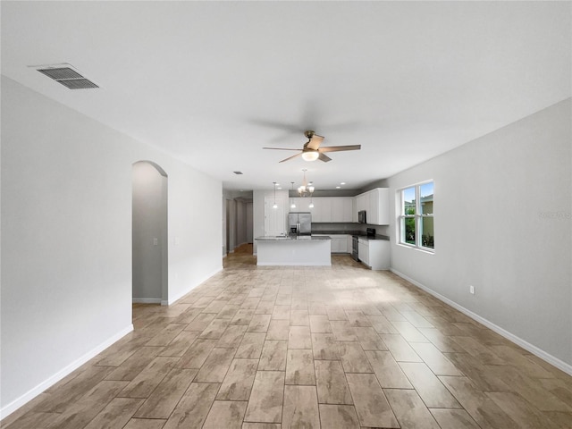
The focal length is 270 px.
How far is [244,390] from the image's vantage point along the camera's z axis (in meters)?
2.30

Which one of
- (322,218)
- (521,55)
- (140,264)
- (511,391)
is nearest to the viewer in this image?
(521,55)

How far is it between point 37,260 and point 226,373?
1932 millimetres

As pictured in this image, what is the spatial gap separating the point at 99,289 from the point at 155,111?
6.78 feet

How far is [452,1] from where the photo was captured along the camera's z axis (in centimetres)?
140

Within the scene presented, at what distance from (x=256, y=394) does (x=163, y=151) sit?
3746 mm

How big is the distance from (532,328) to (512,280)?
1.76ft

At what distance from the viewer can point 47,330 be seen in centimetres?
240

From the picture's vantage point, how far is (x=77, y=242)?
2.71m

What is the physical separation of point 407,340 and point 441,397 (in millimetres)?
1024

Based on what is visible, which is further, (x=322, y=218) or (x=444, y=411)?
(x=322, y=218)

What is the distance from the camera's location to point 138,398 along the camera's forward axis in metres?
2.21

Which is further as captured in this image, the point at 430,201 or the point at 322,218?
the point at 322,218

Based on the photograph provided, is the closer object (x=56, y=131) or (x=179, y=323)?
(x=56, y=131)

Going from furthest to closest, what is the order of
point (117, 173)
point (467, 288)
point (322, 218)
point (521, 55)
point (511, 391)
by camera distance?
point (322, 218) → point (467, 288) → point (117, 173) → point (511, 391) → point (521, 55)

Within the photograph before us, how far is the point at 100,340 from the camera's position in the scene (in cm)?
304

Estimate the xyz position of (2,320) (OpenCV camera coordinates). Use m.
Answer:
(-2.14, 0.80, 2.03)

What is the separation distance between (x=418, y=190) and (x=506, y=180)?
2.58m

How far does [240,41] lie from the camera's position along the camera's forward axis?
5.57 feet

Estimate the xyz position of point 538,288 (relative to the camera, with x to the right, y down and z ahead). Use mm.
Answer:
(2686, 784, 2867)

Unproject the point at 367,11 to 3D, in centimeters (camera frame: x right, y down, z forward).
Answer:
(44, -109, 145)

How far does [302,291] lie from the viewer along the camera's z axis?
5367mm

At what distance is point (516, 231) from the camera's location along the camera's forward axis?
3.15 meters
